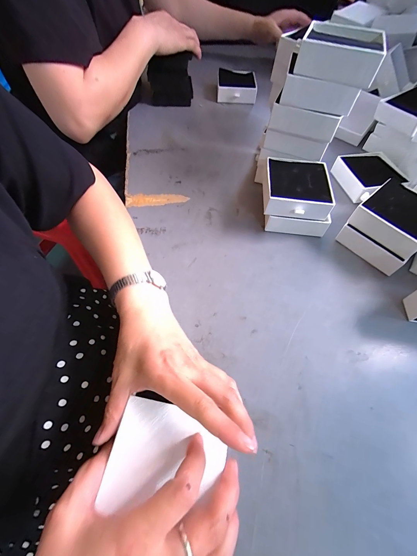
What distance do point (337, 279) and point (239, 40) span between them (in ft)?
2.830

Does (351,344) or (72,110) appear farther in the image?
(72,110)

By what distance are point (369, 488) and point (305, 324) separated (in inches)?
6.18

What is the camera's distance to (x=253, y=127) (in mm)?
548

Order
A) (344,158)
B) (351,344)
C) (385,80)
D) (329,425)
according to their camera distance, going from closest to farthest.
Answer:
(329,425) < (351,344) < (344,158) < (385,80)

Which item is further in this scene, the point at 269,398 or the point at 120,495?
the point at 269,398

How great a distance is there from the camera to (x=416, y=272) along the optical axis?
35.1 cm

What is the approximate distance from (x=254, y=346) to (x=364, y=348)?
0.433 feet

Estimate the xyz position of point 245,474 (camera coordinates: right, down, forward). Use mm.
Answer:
(34, 179, 228)

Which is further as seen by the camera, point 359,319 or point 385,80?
point 385,80

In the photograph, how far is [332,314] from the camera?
31.8 cm

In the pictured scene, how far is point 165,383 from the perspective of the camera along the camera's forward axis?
20.1 cm

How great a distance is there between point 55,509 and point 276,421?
19.0cm

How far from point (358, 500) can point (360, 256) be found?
28.6 centimetres

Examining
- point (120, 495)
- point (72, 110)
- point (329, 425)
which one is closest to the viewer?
point (120, 495)

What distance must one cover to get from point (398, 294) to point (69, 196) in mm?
425

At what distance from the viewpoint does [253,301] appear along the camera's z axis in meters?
0.319

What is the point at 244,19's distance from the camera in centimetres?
70.1

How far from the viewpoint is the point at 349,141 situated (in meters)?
0.522

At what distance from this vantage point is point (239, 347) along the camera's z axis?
0.288 m

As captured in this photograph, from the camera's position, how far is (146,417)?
214mm

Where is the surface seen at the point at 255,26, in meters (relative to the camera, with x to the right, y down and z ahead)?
(0.132, -0.710, 0.708)

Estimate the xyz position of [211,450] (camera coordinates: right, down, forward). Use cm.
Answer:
(0.2, 14.1, 20.4)
